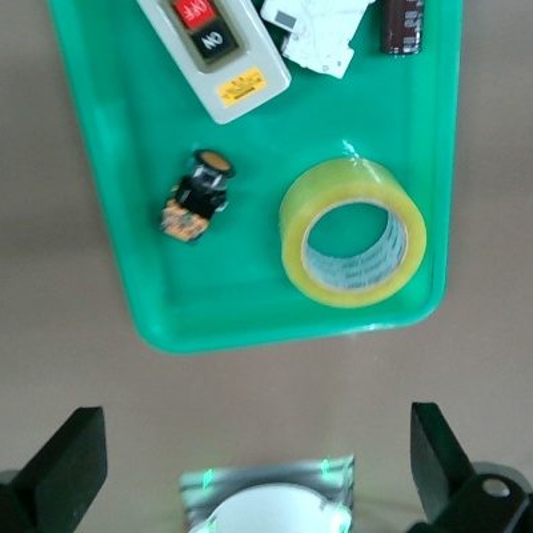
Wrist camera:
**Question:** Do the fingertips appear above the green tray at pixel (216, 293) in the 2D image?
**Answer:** No

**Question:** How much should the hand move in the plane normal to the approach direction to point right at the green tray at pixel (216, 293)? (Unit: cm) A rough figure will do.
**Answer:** Left by 6 cm, then down by 3 cm

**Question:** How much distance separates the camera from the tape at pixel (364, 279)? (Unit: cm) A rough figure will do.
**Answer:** 42 cm

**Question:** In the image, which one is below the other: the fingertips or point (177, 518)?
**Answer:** Point (177, 518)

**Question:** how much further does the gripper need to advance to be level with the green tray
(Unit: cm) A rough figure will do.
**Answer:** 28 cm

